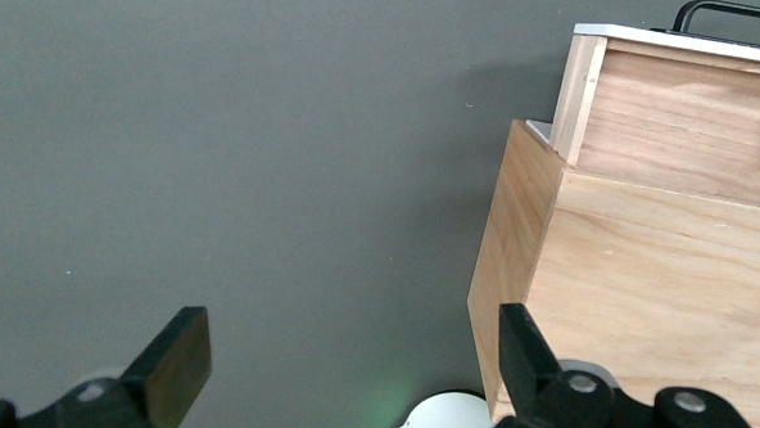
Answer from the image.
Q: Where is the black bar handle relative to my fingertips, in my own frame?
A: Right by 28.5 centimetres, then up by 16.0 centimetres, then forward by 26.5 centimetres.
